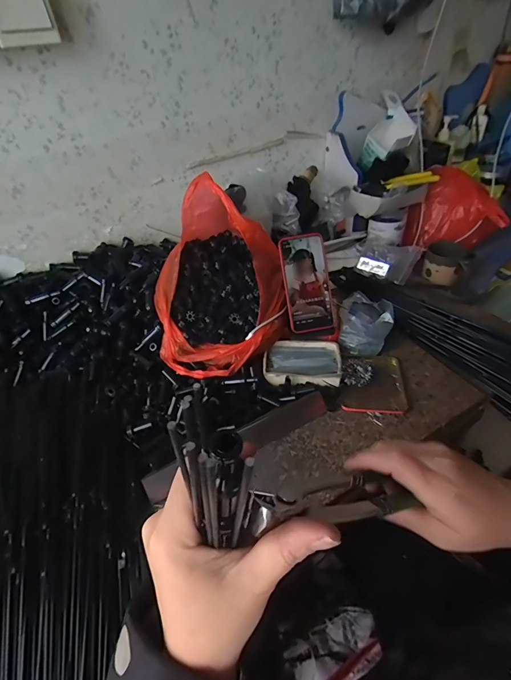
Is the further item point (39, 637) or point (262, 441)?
point (262, 441)

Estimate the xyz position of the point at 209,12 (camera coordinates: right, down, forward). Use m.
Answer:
(-0.084, -0.598, 0.647)

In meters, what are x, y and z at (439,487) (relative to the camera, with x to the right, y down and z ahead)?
(0.127, 0.102, 0.244)

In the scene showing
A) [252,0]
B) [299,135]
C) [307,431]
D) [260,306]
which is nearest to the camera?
[307,431]

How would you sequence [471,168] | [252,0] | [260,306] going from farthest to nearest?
[471,168], [252,0], [260,306]

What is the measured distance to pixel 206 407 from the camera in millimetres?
548

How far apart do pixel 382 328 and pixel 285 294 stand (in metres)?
0.182

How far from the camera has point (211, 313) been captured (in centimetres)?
60.4

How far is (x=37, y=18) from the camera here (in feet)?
1.698

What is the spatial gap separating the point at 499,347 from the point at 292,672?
91.8 cm

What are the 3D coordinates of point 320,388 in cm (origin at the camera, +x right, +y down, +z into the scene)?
(10.7, 7.9, 57.9)

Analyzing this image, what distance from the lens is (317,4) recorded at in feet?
2.406

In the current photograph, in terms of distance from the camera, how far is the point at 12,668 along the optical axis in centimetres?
33.7

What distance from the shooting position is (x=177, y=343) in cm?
57.5

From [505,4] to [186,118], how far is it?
0.925 m

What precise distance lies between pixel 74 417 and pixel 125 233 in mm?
448

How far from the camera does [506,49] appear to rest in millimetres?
967

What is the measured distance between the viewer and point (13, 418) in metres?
0.519

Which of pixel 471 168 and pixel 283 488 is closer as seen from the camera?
pixel 283 488

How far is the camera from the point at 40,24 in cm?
52.2

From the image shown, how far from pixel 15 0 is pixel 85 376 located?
549 millimetres

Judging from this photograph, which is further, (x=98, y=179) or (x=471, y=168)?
(x=471, y=168)

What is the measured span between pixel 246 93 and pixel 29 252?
56.4cm
